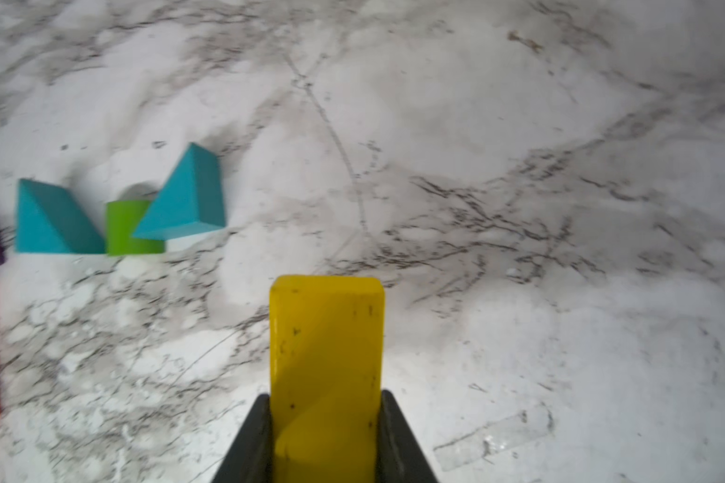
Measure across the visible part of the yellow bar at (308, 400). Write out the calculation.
Real span ≈ 2.7 cm
Opposite edges: (270, 400), (379, 400)
Apparent span = 379 - 270 = 109 px
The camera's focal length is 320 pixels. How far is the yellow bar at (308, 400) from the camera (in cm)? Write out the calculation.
Depth = focal length · real span / apparent span = 320 · 2.7 / 109 = 7.9 cm
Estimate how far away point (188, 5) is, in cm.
20.3
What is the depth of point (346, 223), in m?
0.174
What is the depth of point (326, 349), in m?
0.076
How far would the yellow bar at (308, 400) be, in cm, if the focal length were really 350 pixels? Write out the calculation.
Depth = focal length · real span / apparent span = 350 · 2.7 / 109 = 8.7 cm
